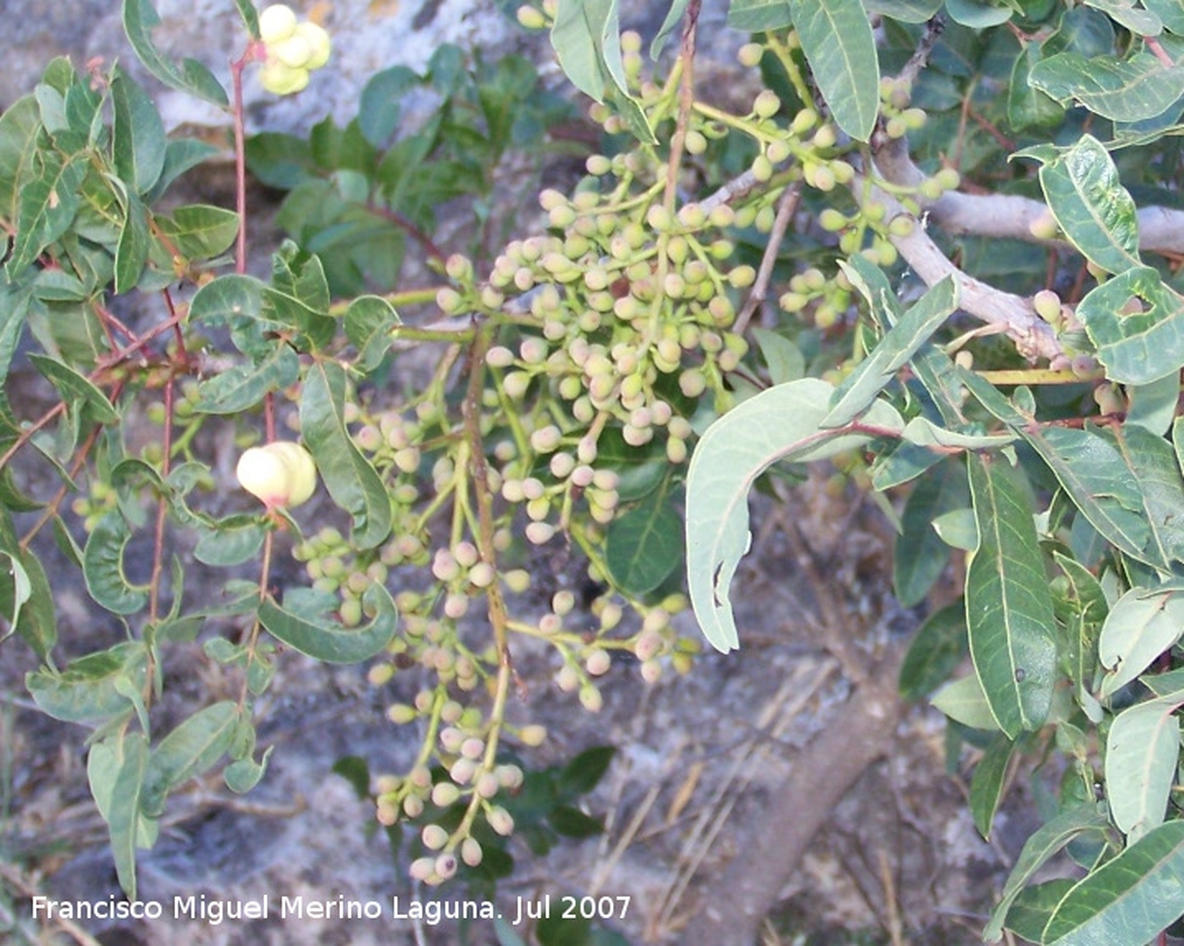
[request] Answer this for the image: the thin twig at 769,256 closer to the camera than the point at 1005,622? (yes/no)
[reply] No.
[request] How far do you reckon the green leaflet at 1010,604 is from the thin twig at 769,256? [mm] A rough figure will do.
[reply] 173 millimetres.
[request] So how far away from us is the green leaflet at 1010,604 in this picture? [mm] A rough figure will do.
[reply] 389 millimetres.
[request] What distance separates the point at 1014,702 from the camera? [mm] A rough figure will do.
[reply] 386 millimetres.
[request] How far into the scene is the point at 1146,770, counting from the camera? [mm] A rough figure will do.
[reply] 386 millimetres.
